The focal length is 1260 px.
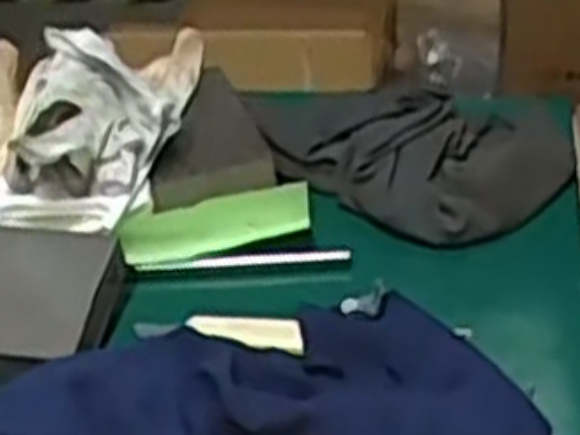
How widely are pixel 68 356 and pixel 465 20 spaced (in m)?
2.101

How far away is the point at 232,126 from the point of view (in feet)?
2.210

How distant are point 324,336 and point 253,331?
0.103ft

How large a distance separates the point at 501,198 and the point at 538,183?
2.2cm

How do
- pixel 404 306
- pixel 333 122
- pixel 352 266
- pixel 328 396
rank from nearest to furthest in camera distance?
pixel 328 396
pixel 404 306
pixel 352 266
pixel 333 122

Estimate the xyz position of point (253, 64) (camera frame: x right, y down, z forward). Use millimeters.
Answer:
(-34, -142, 1163)

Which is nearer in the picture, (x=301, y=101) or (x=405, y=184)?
(x=405, y=184)

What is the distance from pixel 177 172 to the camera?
0.641m

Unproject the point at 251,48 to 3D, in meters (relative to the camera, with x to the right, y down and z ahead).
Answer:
(-0.035, -0.153, 1.138)

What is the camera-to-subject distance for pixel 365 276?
1.966 ft

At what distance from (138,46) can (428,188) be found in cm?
61.7

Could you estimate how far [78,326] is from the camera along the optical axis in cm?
54.2

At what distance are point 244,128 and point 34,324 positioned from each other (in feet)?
0.586

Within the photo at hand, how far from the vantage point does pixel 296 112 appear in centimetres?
67.4

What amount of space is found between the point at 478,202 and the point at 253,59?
566 mm

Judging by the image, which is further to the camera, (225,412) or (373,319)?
(373,319)

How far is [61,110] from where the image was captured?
0.627 meters

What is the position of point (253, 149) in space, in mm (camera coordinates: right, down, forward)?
(-19, -36, 672)

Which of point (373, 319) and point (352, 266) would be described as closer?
point (373, 319)

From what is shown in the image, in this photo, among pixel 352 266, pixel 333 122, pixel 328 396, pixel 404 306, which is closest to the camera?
pixel 328 396

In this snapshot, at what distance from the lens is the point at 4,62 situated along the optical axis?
2.249ft

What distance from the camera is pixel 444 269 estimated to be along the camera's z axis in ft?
1.934

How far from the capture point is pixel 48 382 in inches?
19.73
